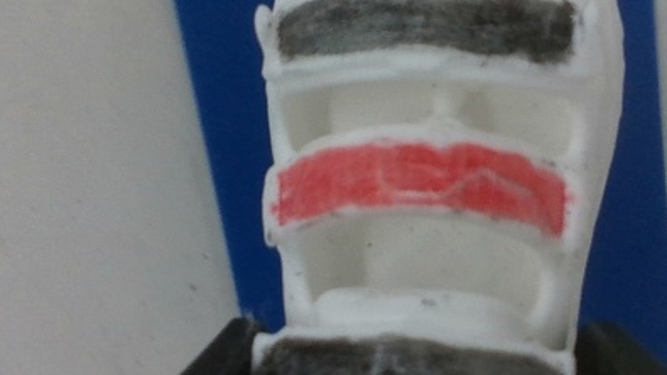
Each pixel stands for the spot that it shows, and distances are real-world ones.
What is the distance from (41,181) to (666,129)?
0.135m

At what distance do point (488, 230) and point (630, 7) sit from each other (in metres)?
0.086

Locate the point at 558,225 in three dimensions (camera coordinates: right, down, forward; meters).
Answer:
(0.030, 0.005, 0.101)

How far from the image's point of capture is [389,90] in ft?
0.333

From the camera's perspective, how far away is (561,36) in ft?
0.317

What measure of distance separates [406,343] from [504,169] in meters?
0.026

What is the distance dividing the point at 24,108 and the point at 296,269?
87 millimetres

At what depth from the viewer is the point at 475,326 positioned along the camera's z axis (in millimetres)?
97

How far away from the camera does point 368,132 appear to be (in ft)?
0.329

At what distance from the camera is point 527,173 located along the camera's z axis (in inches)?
3.92

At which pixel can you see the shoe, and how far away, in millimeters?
(428, 81), 100 millimeters

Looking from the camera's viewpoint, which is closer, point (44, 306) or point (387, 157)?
point (387, 157)

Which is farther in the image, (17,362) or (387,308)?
(17,362)

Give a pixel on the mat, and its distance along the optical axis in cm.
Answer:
(216, 81), 15.8 cm

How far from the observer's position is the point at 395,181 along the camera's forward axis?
0.097 m

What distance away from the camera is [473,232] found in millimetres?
100

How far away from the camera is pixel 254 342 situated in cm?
10.6

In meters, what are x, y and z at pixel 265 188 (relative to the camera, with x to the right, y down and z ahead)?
(-0.010, 0.000, 0.109)

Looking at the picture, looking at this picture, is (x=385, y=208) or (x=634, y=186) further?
(x=634, y=186)
